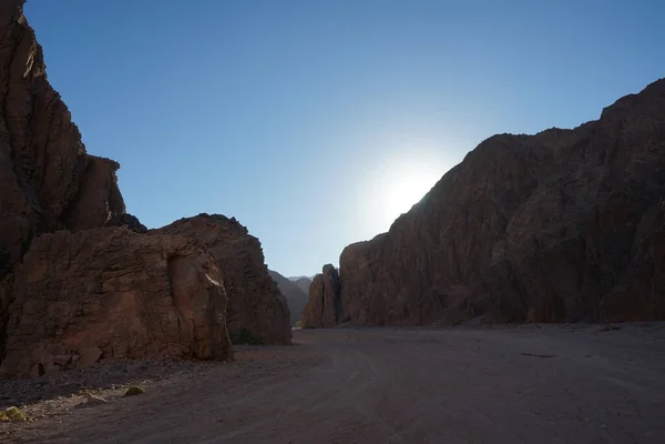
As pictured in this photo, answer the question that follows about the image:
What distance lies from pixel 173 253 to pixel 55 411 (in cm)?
929

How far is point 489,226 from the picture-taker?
50594mm

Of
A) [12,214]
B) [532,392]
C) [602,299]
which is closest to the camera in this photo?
[532,392]

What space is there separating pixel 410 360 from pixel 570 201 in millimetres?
32013

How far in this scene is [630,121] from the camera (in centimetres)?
3878

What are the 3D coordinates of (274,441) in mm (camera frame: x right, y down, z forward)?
(-650, 2446, 5492)

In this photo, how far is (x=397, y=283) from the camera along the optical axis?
63.2 meters

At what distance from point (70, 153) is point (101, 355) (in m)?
16.0

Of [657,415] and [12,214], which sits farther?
[12,214]

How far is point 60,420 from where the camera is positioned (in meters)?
6.96

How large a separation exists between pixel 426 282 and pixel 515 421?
5258 centimetres

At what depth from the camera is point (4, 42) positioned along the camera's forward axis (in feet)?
82.1

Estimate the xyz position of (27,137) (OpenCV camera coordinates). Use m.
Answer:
(-15.28, -4.24, 24.59)

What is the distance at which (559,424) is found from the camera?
5750 millimetres

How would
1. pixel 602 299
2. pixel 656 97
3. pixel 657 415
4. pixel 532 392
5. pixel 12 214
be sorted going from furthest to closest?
1. pixel 656 97
2. pixel 602 299
3. pixel 12 214
4. pixel 532 392
5. pixel 657 415

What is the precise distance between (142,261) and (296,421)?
11.2m

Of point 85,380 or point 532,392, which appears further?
point 85,380

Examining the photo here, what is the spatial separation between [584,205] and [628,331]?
19.5 m

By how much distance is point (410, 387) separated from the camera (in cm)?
877

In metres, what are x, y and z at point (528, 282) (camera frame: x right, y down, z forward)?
(15.76, 4.87, 39.59)

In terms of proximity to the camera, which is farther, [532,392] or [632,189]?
[632,189]

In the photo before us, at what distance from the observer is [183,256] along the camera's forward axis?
16.9 meters

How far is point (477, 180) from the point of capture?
182ft
